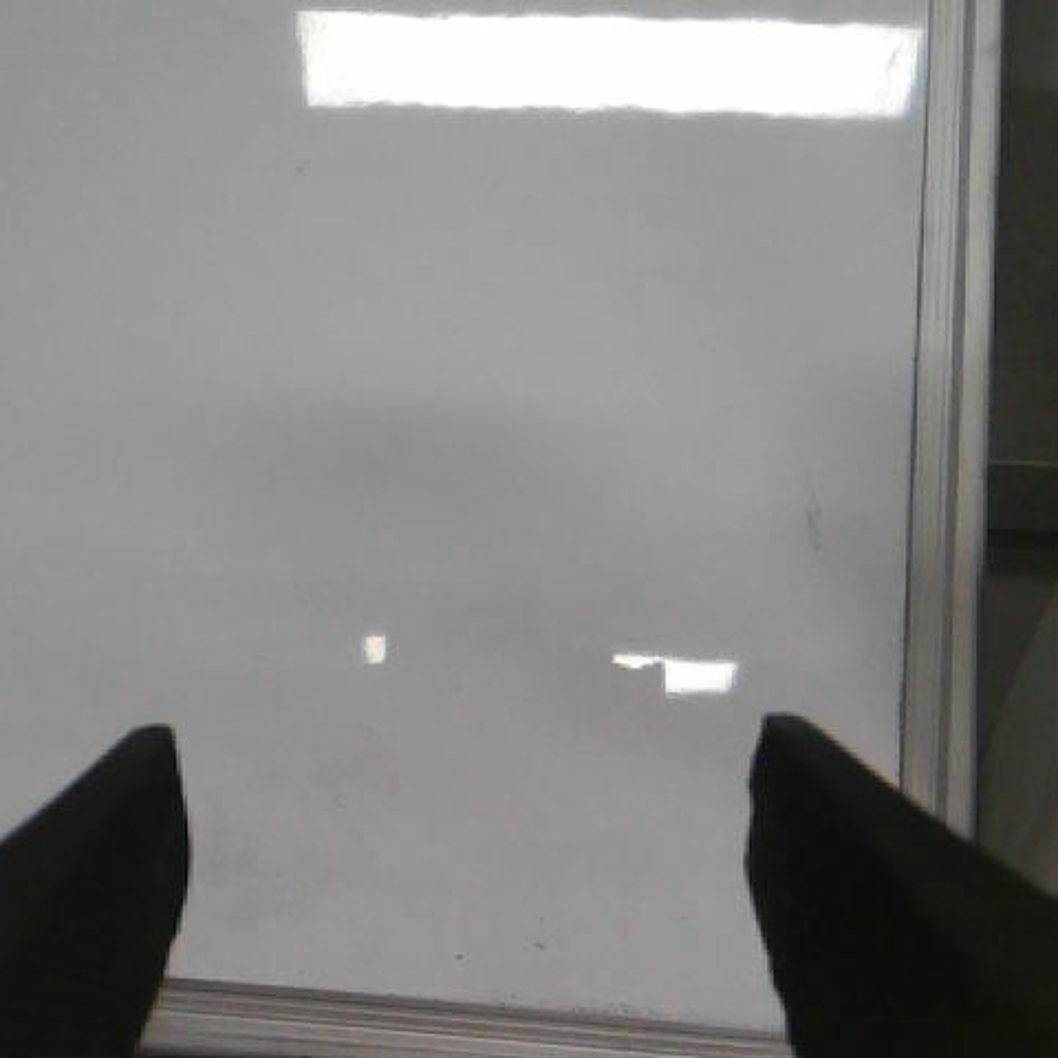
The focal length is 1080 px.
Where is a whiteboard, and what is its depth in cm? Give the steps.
Position in the image: (437, 457)
Opposite edges: (344, 56), (344, 988)
Size in the image = 988 - 56 = 932 px
Physical size ≈ 26.2 cm
Depth = focal length · physical size / size in the image = 1080 · 26.2 / 932 = 30.4 cm
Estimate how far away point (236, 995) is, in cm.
29.9
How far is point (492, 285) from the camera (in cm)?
30.8
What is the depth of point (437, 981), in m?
0.299
